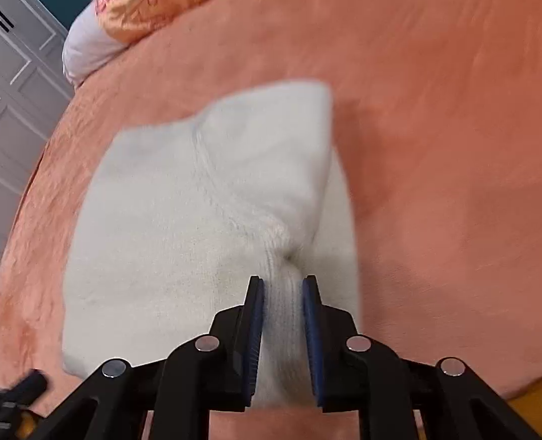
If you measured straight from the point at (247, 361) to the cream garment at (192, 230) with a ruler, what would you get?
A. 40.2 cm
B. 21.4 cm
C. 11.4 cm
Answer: C. 11.4 cm
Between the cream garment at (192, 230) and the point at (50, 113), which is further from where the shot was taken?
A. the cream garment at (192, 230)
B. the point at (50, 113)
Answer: B. the point at (50, 113)
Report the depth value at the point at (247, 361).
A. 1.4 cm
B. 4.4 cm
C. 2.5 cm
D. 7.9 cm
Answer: D. 7.9 cm
